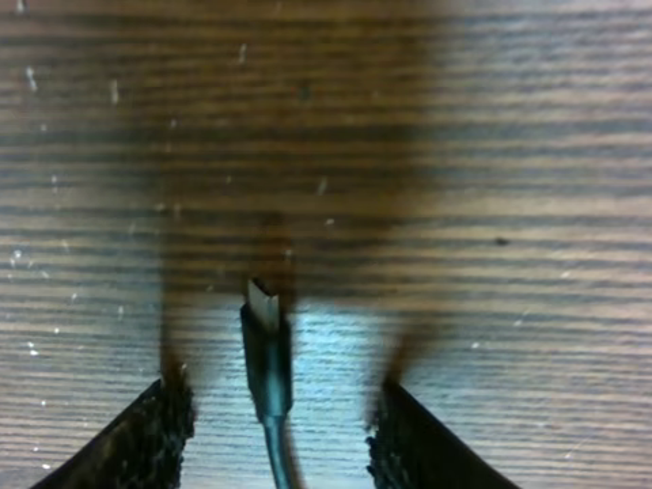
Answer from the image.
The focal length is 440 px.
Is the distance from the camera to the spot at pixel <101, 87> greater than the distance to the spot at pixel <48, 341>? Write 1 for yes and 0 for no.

0

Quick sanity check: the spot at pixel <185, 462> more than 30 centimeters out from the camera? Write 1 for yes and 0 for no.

0

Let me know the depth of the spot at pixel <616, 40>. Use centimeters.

6.5

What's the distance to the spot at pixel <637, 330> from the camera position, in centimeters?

9.0

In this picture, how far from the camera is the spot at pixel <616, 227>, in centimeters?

7.9

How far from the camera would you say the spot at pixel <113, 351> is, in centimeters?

9.0

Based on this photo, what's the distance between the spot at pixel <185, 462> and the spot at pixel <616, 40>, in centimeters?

12.1

